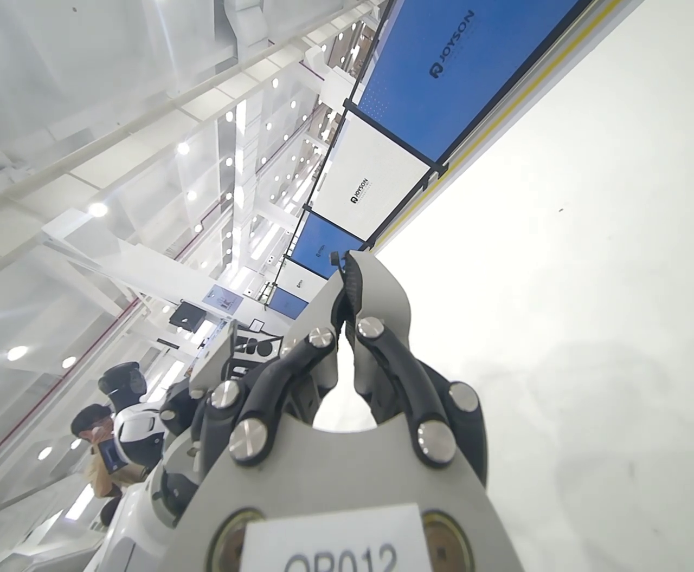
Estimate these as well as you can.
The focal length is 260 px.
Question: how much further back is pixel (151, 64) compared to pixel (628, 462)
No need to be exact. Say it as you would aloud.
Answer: Four hundred ninety-six centimetres

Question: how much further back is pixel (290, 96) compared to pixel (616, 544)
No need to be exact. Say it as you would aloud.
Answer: Seven hundred forty-one centimetres

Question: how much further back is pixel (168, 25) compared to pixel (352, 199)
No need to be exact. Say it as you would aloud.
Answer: Two hundred centimetres

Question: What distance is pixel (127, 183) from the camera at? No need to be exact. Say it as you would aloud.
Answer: Four hundred ninety-six centimetres

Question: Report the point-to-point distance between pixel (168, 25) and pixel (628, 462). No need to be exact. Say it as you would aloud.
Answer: Eight hundred twelve centimetres

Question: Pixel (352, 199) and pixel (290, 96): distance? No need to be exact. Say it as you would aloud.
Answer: Six hundred seventy-eight centimetres

